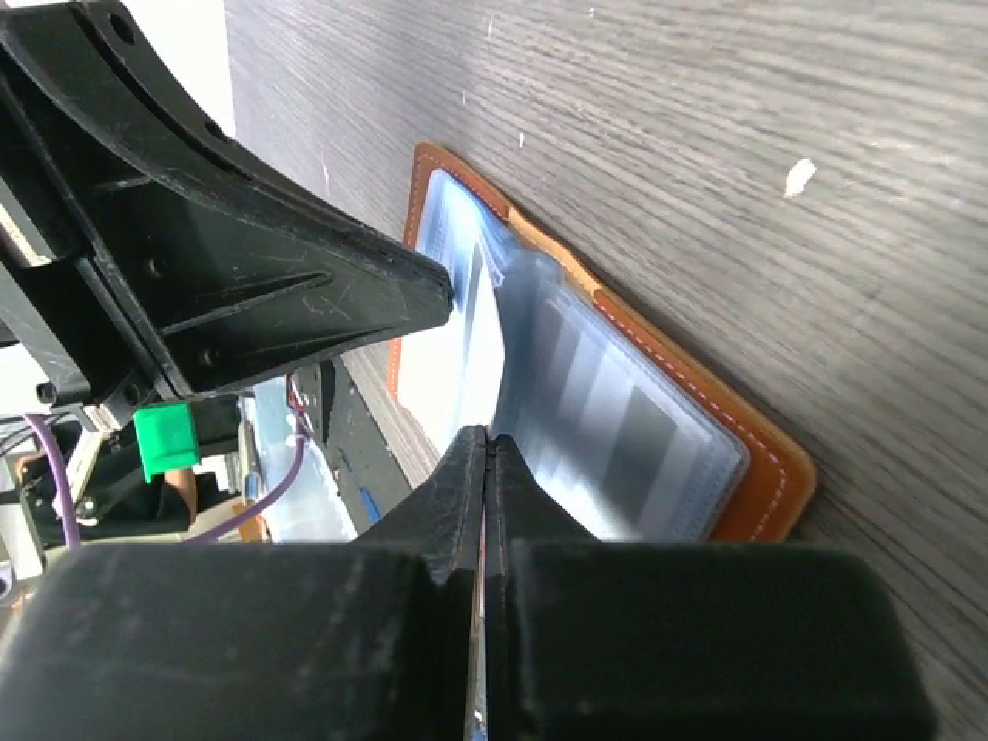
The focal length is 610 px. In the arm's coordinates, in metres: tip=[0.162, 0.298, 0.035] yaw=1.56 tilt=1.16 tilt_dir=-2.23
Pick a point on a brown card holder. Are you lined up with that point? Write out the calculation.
Brown card holder: at (766, 505)
Where the gripper would land, going straight down: (542, 431)
Offset right in the picture ≈ 0.065 m
Offset up in the picture ≈ 0.010 m, after correcting for the viewing angle (in raw pixels, the point is below the landing spot)
Picture right, in the arm's axes = (cos(yaw), sin(yaw)) = (cos(1.56), sin(1.56)) = (0.011, 1.000)
Picture up, in the arm's axes = (-sin(yaw), cos(yaw)) = (-1.000, 0.011)
Move = offset right × picture right + offset up × picture up = 0.065 × (0.011, 1.000) + 0.010 × (-1.000, 0.011) = (-0.009, 0.065) m
Goal = tip + move = (0.162, 0.298) + (-0.009, 0.065) = (0.153, 0.363) m
Distance to move = √((-0.009)² + 0.065²) = 0.066 m
Lined up (within 0.02 m)? 0.066 ≥ 0.02, so no
